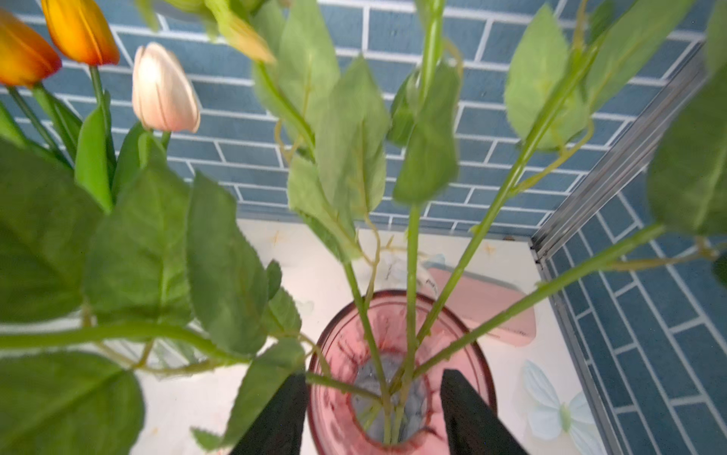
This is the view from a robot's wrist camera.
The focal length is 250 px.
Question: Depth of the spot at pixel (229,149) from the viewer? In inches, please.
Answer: 15.6 inches

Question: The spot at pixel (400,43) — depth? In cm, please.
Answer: 27.9 centimeters

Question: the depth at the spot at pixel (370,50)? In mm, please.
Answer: 286 millimeters

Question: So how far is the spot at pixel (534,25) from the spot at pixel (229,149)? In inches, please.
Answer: 16.0 inches

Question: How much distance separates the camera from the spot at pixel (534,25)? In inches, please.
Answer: 4.3 inches

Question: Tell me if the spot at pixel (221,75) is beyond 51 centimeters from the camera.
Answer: No

